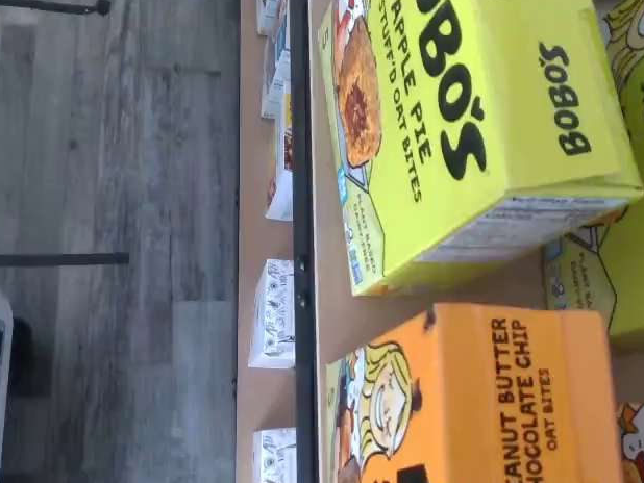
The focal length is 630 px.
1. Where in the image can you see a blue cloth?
I can't find the blue cloth in this picture.
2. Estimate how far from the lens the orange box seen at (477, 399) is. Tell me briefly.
Depth: 158 millimetres.
